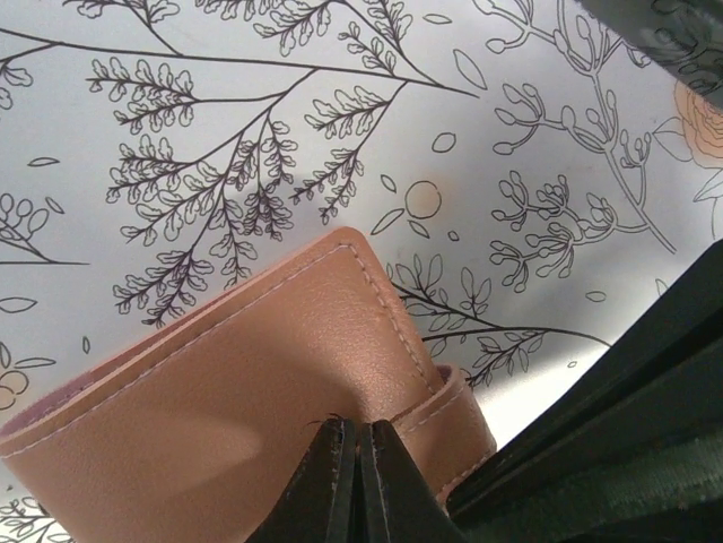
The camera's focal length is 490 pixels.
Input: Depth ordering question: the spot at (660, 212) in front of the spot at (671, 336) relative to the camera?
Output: No.
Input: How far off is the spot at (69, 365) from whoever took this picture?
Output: 96 mm, roughly.
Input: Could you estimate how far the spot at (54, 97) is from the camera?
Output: I'd say 87 mm.
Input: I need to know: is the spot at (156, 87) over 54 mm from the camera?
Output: Yes.
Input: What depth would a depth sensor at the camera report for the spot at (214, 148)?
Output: Looks like 97 mm.
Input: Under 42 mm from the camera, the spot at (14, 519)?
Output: No.
